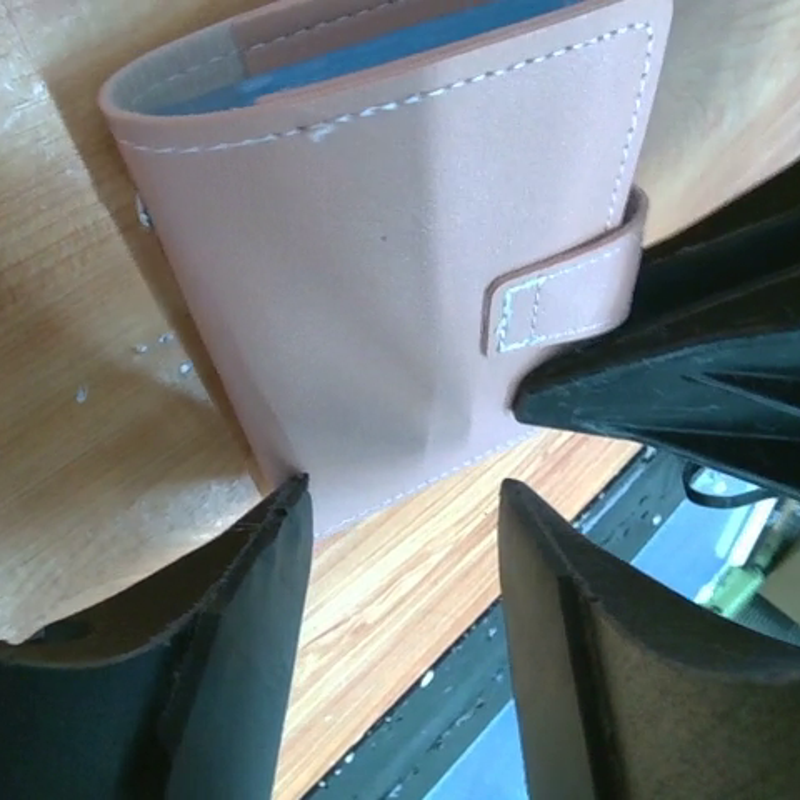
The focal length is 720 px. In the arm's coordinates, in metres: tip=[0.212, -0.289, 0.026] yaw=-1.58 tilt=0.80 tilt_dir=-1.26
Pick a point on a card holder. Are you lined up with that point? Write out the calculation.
Card holder: at (380, 149)
Going straight down, the gripper lands at: (377, 474)
Gap right in the image ≈ -0.012 m
Gap up in the image ≈ 0.074 m
Image right, in the arm's axes = (cos(yaw), sin(yaw)) = (cos(-1.58), sin(-1.58)) = (-0.009, -1.000)
Image up, in the arm's axes = (-sin(yaw), cos(yaw)) = (1.000, -0.009)
Move = gap right * image right + gap up * image up = -0.012 * (-0.009, -1.000) + 0.074 * (1.000, -0.009) = (0.074, 0.011) m
Target = tip + move = (0.212, -0.289) + (0.074, 0.011) = (0.286, -0.278) m
Distance to move = sqrt(0.074^2 + 0.011^2) = 0.075 m
Lined up (within 0.02 m)? 0.075 >= 0.02, so no
